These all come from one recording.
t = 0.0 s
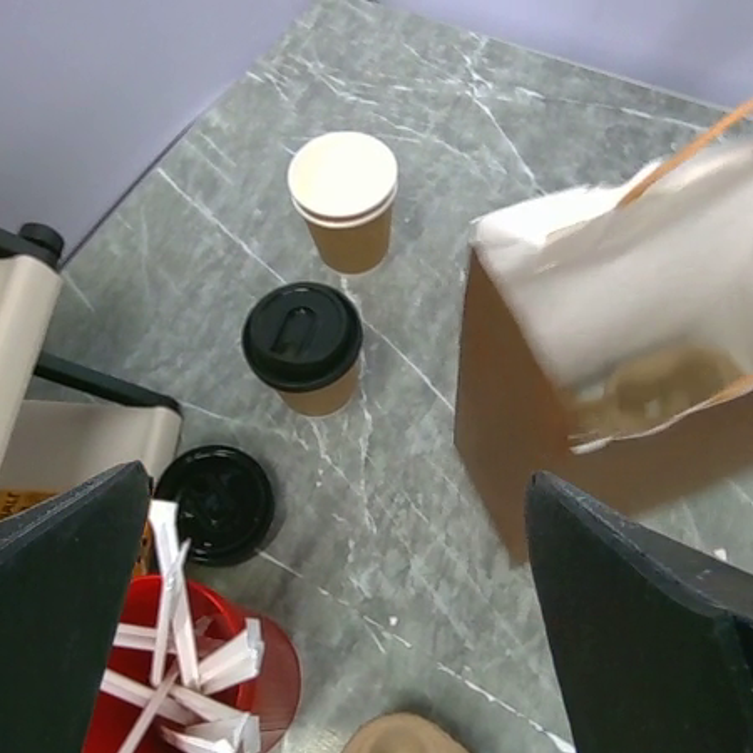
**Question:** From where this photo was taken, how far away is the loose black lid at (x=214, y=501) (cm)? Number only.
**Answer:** 50.7

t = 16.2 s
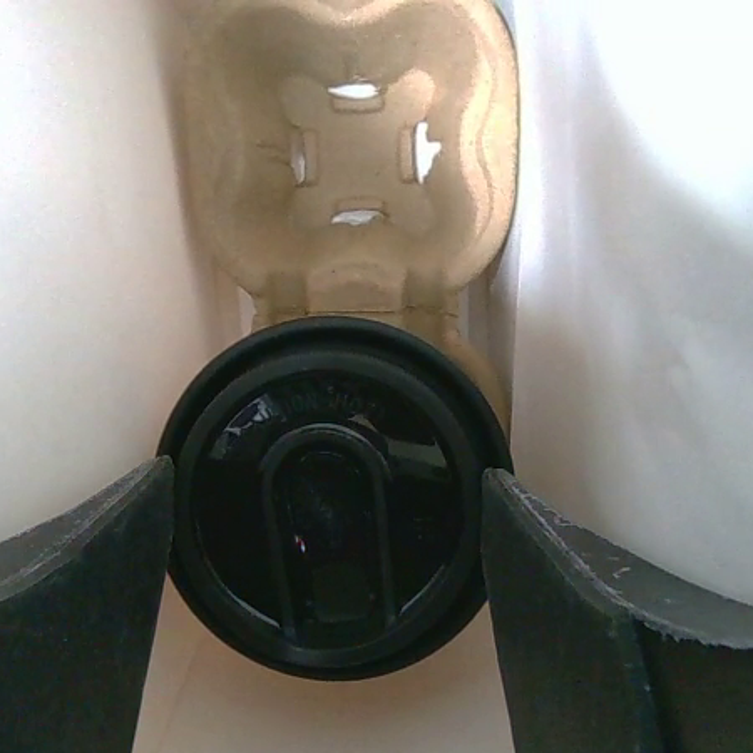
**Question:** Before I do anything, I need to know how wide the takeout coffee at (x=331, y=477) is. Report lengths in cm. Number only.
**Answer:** 6.9

